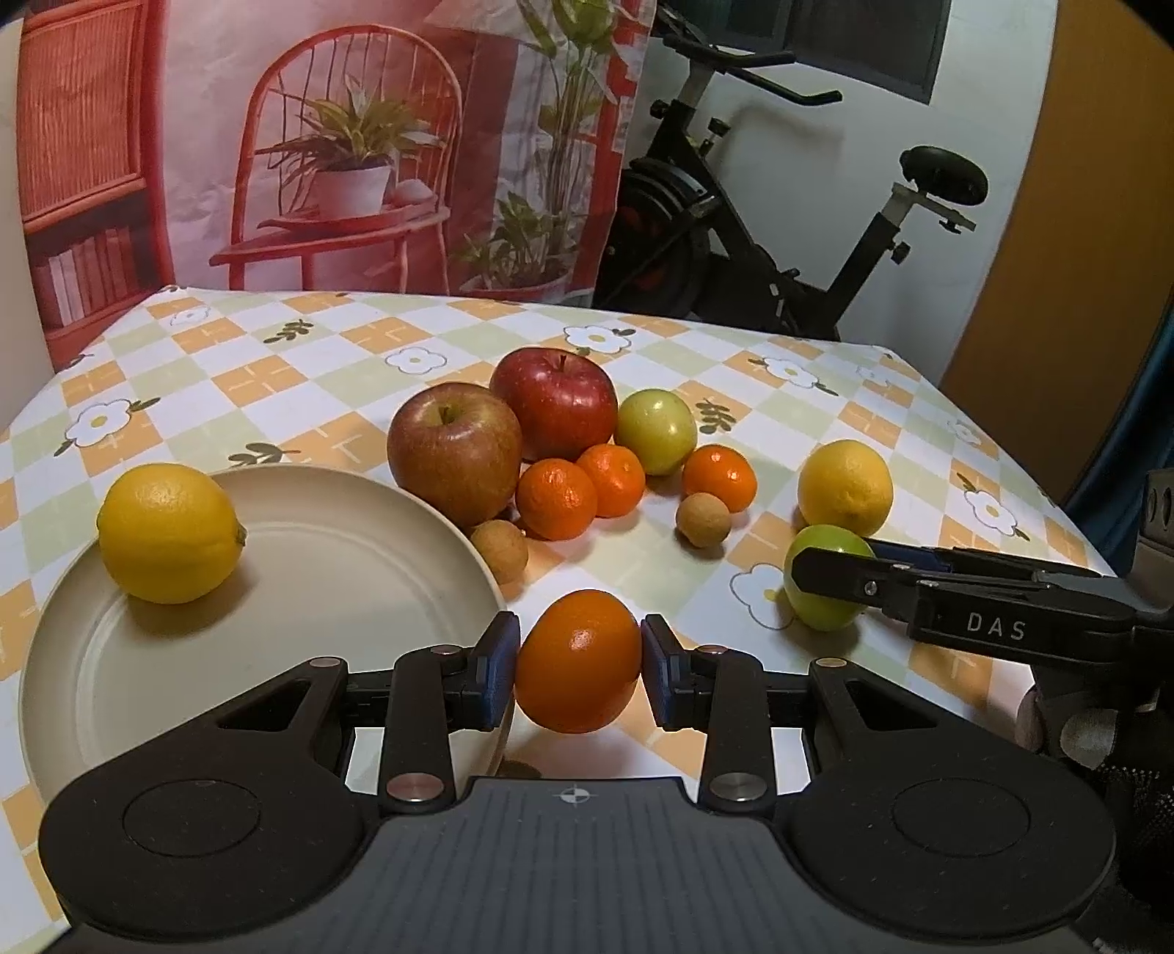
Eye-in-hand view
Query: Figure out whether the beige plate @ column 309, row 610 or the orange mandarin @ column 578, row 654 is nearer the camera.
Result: I'd say the orange mandarin.
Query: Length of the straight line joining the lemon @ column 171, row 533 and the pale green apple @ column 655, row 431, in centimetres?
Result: It comes to 24.6 centimetres.
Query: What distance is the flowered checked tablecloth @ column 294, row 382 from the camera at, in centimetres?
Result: I'd estimate 34.7 centimetres.
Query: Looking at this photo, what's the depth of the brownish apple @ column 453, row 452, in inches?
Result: Depth: 9.2 inches.
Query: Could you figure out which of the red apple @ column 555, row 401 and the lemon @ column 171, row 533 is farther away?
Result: The red apple sits farther back.
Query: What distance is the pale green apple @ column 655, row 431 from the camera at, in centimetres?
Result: The depth is 30.3 centimetres.
